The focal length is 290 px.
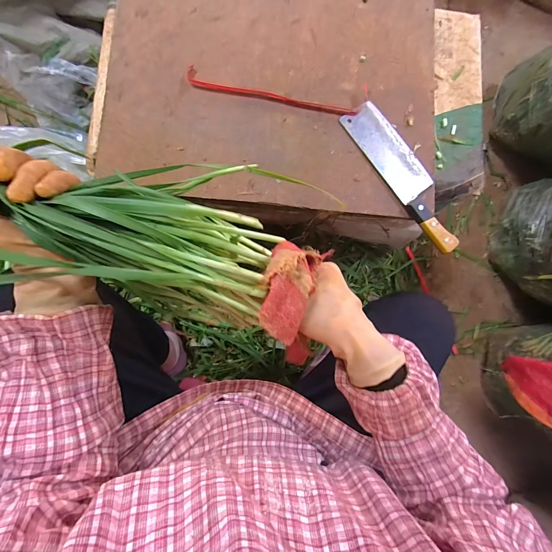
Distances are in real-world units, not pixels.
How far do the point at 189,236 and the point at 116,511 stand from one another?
21.8 centimetres

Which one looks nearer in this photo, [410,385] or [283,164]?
[410,385]

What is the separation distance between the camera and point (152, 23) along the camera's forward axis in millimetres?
452

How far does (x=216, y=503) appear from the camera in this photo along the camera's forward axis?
207 mm

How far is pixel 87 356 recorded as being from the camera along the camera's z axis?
288 mm

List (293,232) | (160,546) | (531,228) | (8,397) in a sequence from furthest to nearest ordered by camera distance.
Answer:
(531,228) → (293,232) → (8,397) → (160,546)

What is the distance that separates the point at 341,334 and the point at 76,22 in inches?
39.20

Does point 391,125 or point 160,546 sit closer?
point 160,546

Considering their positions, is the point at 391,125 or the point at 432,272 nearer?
the point at 391,125

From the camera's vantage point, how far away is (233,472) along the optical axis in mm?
276

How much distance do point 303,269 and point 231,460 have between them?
0.202 meters

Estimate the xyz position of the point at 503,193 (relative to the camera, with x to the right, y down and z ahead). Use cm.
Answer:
(70.1, -25.5, 90.2)

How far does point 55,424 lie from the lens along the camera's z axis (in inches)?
10.13

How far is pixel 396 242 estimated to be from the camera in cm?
73.5

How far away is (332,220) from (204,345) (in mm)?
411

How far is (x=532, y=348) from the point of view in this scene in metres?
0.705

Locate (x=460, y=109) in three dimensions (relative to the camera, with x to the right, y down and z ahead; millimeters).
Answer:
(320, -289, 509)

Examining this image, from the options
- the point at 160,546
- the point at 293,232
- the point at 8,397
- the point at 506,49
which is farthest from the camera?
the point at 506,49

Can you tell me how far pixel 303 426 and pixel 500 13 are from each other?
4.726 ft

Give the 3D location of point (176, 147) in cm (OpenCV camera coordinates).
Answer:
(-15.0, -19.3, 44.1)

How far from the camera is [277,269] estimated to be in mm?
251

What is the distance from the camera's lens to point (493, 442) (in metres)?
0.833

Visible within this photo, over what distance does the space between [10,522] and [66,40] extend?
0.861 metres
